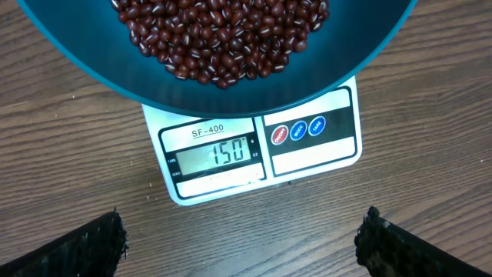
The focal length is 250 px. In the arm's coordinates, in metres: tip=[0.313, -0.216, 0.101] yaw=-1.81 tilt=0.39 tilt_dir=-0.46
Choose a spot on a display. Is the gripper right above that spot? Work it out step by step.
Display: at (224, 153)
Going straight down, the gripper lands at: (234, 174)
Gap right in the image ≈ -0.008 m
Gap up in the image ≈ 0.017 m
Image right, in the arm's axes = (cos(yaw), sin(yaw)) = (cos(-1.81), sin(-1.81)) = (-0.237, -0.972)
Image up, in the arm's axes = (-sin(yaw), cos(yaw)) = (0.972, -0.237)
Move = gap right × image right + gap up × image up = -0.008 × (-0.237, -0.972) + 0.017 × (0.972, -0.237) = (0.018, 0.004) m
New position = tip + move = (0.313, -0.216) + (0.018, 0.004) = (0.331, -0.212) m
Distance to move = √(0.018² + 0.004²) = 0.018 m
Lined up (within 0.02 m)? 0.018 < 0.02, so yes
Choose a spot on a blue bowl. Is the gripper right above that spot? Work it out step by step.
Blue bowl: at (79, 24)
Going straight down, the gripper lands at: (234, 174)
Gap right in the image ≈ -0.072 m
Gap up in the image ≈ 0.082 m
Image right, in the arm's axes = (cos(yaw), sin(yaw)) = (cos(-1.81), sin(-1.81)) = (-0.237, -0.972)
Image up, in the arm's axes = (-sin(yaw), cos(yaw)) = (0.972, -0.237)
Move = gap right × image right + gap up × image up = -0.072 × (-0.237, -0.972) + 0.082 × (0.972, -0.237) = (0.097, 0.051) m
New position = tip + move = (0.313, -0.216) + (0.097, 0.051) = (0.410, -0.165) m
Distance to move = √(0.097² + 0.051²) = 0.110 m
Lined up (within 0.02 m)? 0.110 ≥ 0.02, so no
